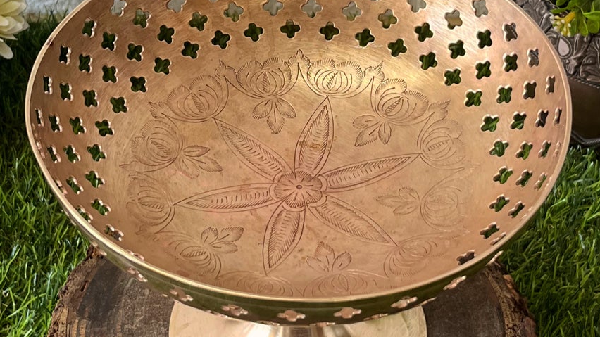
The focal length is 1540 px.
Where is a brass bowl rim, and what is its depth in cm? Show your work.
Location: (277, 300)
Endpoints: (29, 136), (566, 157)
Span in the image = √((566 − 29)² + (157 − 136)²) = 537 px
Real span ≈ 19.7 cm
Depth = focal length × real span / span in the image = 1540 × 19.7 / 537 = 56.5 cm
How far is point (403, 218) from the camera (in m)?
0.661
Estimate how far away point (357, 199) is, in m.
0.674
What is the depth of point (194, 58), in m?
0.724
